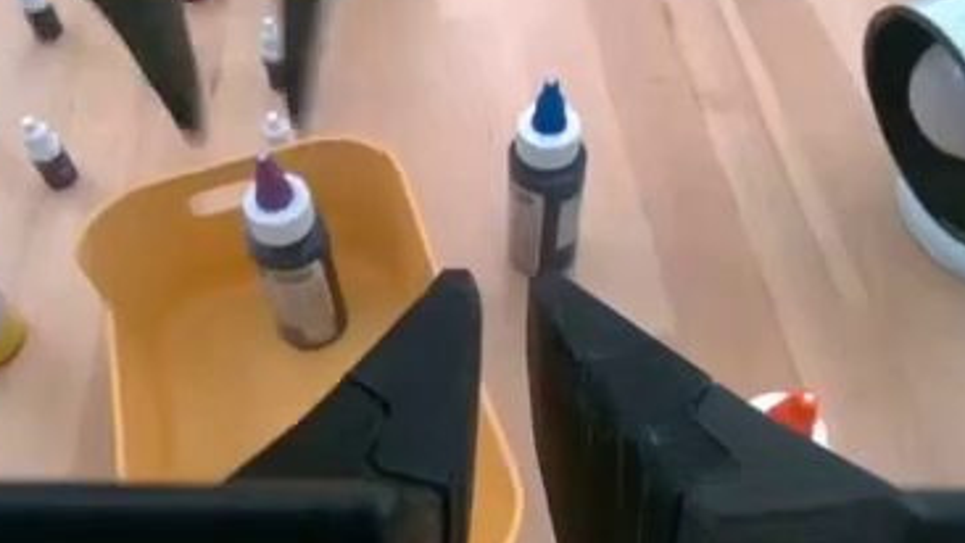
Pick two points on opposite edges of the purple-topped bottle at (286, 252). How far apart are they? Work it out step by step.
Actual size ≈ 3.3 cm
Endpoints: (257, 265), (328, 236)
Apparent size = √((328 − 257)² + (265 − 236)²) = 77 px
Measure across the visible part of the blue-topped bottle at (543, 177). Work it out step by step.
Actual size ≈ 3.2 cm
Endpoints: (510, 177), (584, 177)
Apparent size = 584 − 510 = 74 px
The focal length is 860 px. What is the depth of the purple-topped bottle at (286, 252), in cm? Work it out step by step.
Depth = focal length × actual size ÷ apparent size = 860 × 3.3 ÷ 77 = 36.9 cm
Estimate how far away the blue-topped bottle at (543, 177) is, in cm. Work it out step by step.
Depth = focal length × actual size ÷ apparent size = 860 × 3.2 ÷ 74 = 37.2 cm
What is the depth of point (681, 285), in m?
0.421
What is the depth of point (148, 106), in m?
0.525
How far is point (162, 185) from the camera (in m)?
0.375
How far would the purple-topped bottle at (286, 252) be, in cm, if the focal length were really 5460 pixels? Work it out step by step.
Depth = focal length × actual size ÷ apparent size = 5460 × 3.3 ÷ 77 = 234.0 cm
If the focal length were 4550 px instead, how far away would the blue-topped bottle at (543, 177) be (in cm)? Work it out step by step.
Depth = focal length × actual size ÷ apparent size = 4550 × 3.2 ÷ 74 = 196.8 cm
